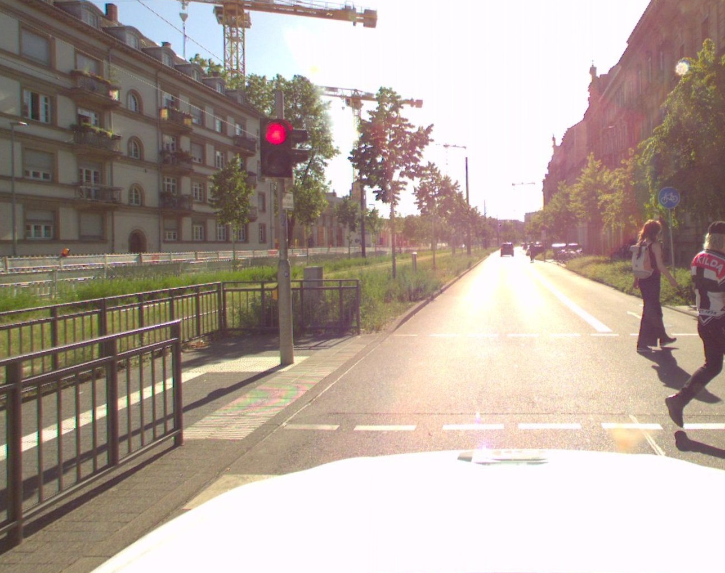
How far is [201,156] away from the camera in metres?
49.3

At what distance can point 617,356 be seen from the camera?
7.00 m

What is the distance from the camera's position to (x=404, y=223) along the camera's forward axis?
76.6 metres

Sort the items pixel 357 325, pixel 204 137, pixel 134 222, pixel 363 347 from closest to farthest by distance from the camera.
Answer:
1. pixel 363 347
2. pixel 357 325
3. pixel 134 222
4. pixel 204 137

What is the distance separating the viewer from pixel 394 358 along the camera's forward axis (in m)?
7.71

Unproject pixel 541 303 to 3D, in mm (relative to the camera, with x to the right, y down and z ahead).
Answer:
(4829, 480, 13976)

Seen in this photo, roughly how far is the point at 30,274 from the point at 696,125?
19.8 metres

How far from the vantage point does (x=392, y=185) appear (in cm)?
1682

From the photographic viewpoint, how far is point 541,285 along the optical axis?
20.5 meters

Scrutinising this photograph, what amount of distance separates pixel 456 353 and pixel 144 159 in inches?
1545

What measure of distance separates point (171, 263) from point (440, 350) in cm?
2377

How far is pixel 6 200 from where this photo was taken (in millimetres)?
32428

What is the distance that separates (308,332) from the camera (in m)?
10.4

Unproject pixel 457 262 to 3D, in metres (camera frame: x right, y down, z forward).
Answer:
(5.72, -1.34, 31.55)

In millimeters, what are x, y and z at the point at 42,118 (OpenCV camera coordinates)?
(-16976, -9373, 34963)

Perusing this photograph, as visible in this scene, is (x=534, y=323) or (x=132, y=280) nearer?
(x=534, y=323)

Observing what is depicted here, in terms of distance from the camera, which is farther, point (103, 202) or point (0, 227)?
point (103, 202)

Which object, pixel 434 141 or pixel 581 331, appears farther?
pixel 434 141

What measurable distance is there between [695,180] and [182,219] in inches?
1589

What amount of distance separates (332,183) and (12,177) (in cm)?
4229

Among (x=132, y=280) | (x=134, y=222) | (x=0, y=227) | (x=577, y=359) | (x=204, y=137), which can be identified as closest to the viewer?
(x=577, y=359)

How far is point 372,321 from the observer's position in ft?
35.8

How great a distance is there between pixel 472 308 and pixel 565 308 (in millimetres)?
2305
